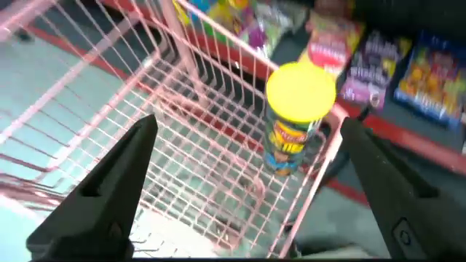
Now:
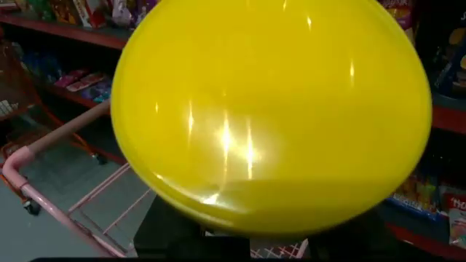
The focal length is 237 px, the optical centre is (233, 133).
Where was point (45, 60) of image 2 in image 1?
out of view
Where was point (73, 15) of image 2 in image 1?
out of view
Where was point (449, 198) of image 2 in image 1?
out of view
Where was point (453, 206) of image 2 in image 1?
out of view
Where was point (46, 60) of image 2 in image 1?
out of view
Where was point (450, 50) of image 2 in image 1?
out of view
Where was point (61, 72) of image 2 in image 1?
out of view
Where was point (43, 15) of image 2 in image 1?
out of view
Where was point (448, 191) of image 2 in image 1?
out of view
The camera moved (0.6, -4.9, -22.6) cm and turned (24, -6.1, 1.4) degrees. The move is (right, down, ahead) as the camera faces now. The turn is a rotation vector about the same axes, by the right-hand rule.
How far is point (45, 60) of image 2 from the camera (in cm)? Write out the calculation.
In image 1: out of view, so can't triangulate
Depth by eye: about 157.7 cm
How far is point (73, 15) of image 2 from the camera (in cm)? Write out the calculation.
In image 1: out of view, so can't triangulate
Depth by eye: about 101.9 cm
